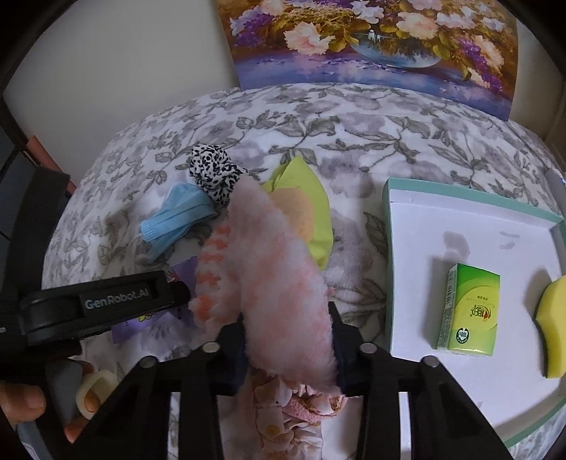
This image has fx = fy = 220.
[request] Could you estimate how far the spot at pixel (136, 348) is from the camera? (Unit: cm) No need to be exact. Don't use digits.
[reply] Seventeen centimetres
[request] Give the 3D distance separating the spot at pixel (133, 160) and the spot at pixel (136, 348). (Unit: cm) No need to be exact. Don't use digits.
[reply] Thirty-six centimetres
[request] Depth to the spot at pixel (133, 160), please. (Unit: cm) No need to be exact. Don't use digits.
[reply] Thirty-three centimetres
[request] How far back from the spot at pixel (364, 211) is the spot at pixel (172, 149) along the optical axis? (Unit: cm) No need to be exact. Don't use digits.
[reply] Twelve centimetres
